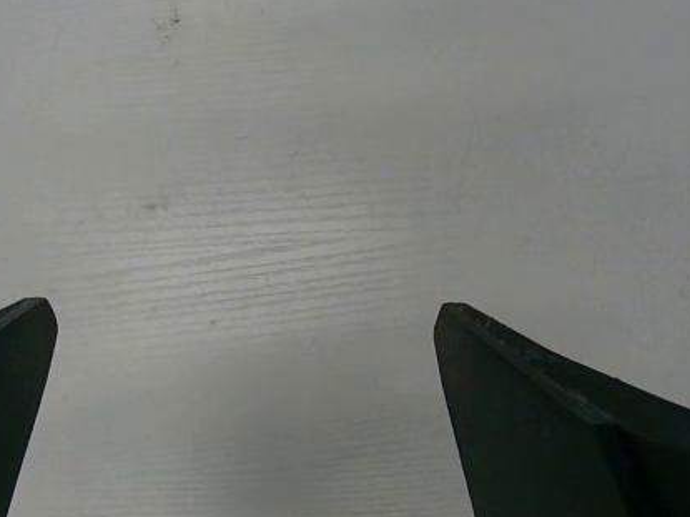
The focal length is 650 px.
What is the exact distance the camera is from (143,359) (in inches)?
11.18

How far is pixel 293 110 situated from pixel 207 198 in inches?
2.26

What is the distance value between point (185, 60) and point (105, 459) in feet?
0.611

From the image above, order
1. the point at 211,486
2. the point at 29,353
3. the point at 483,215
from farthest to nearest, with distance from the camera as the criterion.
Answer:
the point at 483,215 → the point at 211,486 → the point at 29,353

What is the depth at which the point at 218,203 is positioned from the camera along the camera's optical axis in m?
0.293

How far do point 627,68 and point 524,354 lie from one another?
0.811 ft

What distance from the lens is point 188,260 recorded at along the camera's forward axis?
290 millimetres

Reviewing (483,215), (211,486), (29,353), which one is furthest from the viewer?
(483,215)

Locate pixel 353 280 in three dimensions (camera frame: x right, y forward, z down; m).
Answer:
(0.003, 0.295, 0.010)

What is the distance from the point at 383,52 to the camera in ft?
1.002

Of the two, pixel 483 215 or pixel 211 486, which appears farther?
pixel 483 215

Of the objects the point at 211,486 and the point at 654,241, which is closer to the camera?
the point at 211,486

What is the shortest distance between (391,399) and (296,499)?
0.060 m

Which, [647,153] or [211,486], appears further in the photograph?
[647,153]

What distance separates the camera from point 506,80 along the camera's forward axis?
12.14 inches

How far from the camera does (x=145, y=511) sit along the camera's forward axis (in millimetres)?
278

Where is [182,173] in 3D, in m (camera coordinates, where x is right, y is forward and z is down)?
(-0.075, 0.293, -0.039)

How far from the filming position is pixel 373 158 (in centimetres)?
30.0

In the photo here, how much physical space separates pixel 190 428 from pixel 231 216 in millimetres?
96

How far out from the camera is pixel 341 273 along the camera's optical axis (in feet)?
0.966

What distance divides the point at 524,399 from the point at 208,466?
210 millimetres

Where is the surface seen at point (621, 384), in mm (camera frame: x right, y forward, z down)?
(39, 98, 18)

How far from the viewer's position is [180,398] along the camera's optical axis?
284 mm
